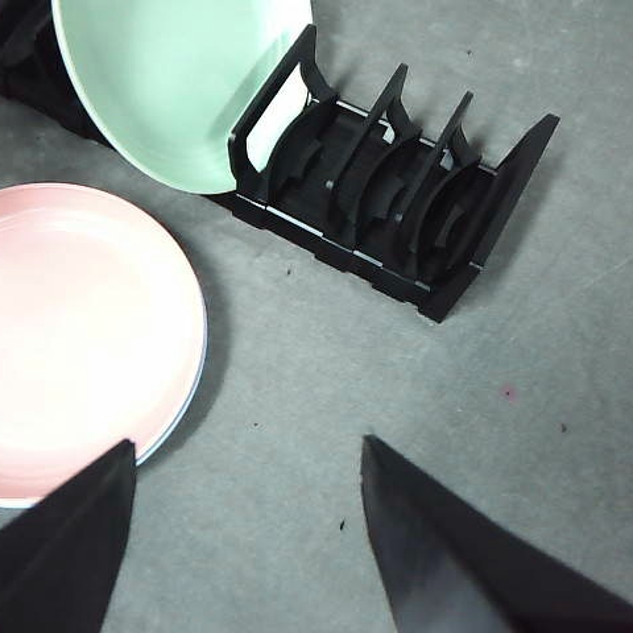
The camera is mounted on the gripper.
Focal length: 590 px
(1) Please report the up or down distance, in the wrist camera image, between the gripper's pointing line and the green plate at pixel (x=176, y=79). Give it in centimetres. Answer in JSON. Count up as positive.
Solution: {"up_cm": 7.4}
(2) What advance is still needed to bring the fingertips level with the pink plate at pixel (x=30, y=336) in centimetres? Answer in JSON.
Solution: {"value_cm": 24.9}
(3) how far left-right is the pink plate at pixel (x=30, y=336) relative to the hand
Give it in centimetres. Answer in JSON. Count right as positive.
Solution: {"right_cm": -13.8}
